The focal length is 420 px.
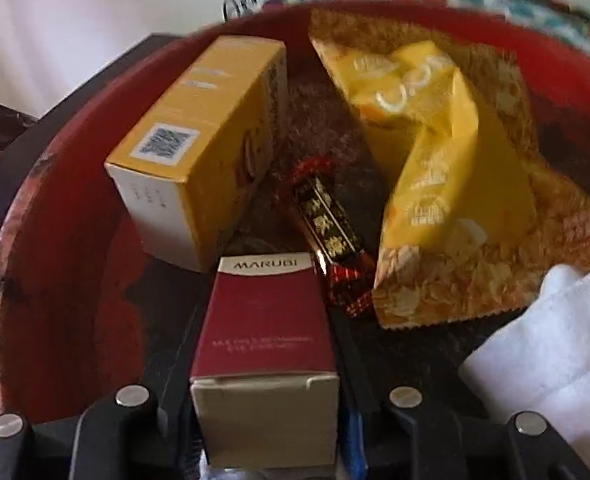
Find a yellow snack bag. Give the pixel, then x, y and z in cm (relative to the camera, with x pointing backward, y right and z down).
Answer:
(446, 175), at (-11.9, 4.5, -1.9)

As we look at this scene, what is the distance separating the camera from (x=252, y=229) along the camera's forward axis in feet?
0.55

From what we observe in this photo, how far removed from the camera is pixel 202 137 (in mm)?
125

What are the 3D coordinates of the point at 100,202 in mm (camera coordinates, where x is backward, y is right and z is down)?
(-160, -80, -14)

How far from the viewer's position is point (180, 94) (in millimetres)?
139

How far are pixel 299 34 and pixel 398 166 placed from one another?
113 mm

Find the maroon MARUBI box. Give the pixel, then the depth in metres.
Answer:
(266, 346), 0.084 metres

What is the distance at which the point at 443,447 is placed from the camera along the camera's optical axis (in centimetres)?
6.4

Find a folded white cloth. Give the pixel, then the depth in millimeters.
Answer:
(577, 366), 84 millimeters

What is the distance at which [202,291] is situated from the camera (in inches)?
5.91

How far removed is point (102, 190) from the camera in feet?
0.53

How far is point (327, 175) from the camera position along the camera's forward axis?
6.41 inches

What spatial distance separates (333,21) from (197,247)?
10.6 cm

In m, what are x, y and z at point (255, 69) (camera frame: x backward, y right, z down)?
(-0.148, -0.014, -0.063)

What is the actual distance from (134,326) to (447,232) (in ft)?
0.36

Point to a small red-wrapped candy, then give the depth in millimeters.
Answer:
[330,230], 143 millimeters

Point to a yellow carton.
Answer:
[198,148]

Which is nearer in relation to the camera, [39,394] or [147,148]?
[39,394]

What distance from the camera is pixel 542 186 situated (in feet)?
0.46

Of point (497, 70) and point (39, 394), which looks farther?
point (497, 70)

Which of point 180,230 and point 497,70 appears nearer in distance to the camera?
point 180,230
